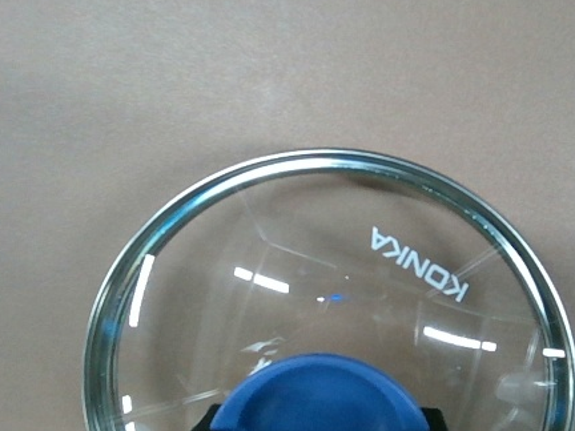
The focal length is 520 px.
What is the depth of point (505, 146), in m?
0.205
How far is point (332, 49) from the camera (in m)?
0.200
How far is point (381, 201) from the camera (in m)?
0.197
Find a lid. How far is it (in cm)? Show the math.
Pixel: (345, 252)
Edge pixels: (95, 307), (568, 330)
Apparent size = √((568 - 95)² + (330 - 307)²) = 474 px
Real size ≈ 17.1 cm
Depth = focal length × real size / apparent size = 520 × 17.1 / 474 = 18.8 cm
